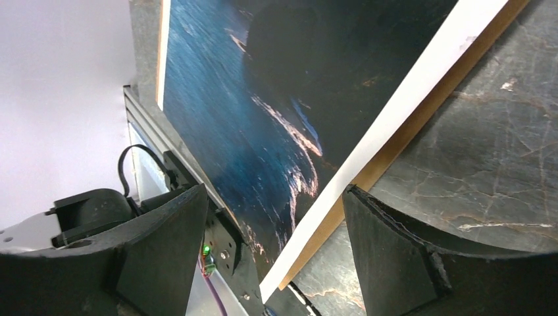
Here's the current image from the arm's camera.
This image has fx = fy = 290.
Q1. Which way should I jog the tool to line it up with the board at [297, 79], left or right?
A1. Relative to the end effector, the board at [297, 79] falls on the right.

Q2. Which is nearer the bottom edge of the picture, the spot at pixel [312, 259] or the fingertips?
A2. The spot at pixel [312, 259] is closer to the bottom edge than the fingertips.

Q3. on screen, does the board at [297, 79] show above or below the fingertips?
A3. In the picture, the board at [297, 79] is above the fingertips.

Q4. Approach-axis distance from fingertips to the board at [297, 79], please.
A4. For the fingertips to be even with the board at [297, 79], the arm must advance 76 mm.

